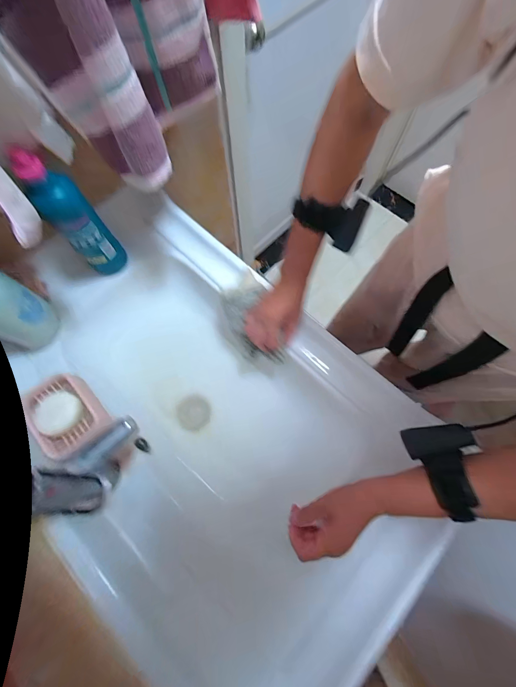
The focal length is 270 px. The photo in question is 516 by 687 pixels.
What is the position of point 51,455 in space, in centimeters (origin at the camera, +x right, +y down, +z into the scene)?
(-30.6, 16.6, 40.3)

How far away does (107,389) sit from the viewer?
21.83 inches

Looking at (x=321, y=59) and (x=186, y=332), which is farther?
(x=321, y=59)

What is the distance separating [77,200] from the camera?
1.304 feet

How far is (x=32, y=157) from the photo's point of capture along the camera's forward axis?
13.11 inches

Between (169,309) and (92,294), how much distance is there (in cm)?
15.1

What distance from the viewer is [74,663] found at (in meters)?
0.278

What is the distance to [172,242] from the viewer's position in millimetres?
564

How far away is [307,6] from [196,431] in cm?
111.7

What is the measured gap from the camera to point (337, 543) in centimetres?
32.4

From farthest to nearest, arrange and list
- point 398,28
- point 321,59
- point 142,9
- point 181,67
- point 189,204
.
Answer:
point 321,59 > point 189,204 > point 181,67 > point 142,9 > point 398,28

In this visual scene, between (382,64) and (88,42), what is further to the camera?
(88,42)

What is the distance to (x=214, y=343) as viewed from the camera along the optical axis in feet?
2.097

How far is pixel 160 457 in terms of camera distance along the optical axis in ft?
1.680

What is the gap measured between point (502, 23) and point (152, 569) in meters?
0.600

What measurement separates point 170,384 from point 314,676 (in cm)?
48.7

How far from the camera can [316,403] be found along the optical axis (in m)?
0.565

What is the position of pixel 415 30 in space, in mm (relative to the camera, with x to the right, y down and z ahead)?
(104, -207, 180)

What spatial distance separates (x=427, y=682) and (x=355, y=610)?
0.583ft

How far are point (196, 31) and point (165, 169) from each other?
148 millimetres

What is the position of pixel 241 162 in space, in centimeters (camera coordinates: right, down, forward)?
(-6.5, -70.8, 106.3)

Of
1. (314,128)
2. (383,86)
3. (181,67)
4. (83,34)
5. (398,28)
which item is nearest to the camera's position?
(398,28)

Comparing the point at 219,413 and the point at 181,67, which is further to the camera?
the point at 219,413
